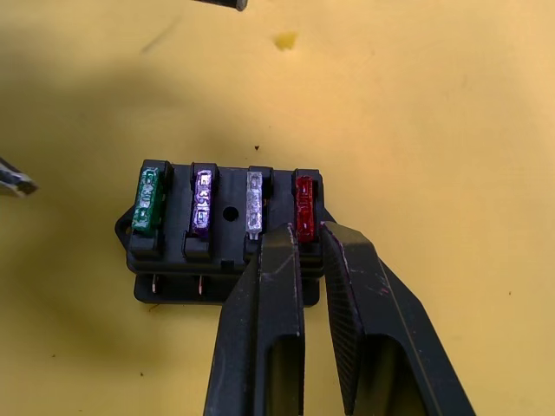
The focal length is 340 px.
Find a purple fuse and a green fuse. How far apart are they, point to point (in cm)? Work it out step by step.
Purple fuse: pixel (203, 186), depth: about 11.0 cm
Green fuse: pixel (145, 223), depth: about 10.3 cm
Difference in the image plane: about 2.0 cm
Depth difference = 11.0 - 10.3 = 0.7 cm
Distance = sqrt(difference in the image plane^2 + depth difference^2) = sqrt(2.0^2 + 0.7^2) = 2.1 cm
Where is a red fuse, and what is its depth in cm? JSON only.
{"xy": [303, 184], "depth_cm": 11.6}
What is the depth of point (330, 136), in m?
0.15
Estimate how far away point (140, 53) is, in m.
0.16
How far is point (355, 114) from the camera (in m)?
0.16
